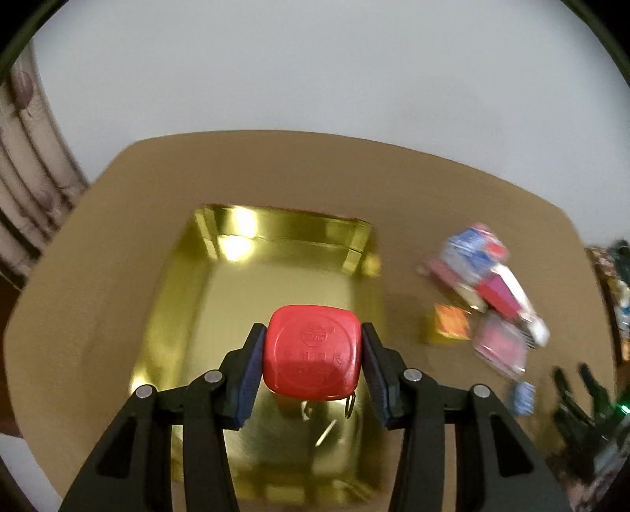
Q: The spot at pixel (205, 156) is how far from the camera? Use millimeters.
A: 405 mm.
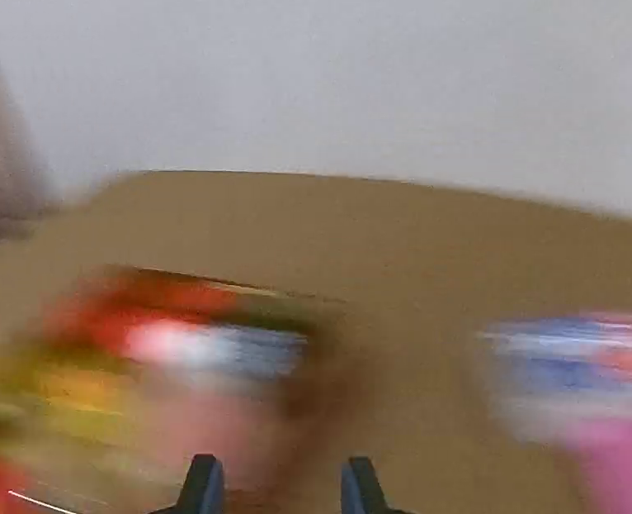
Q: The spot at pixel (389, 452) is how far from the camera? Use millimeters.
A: 225 mm.
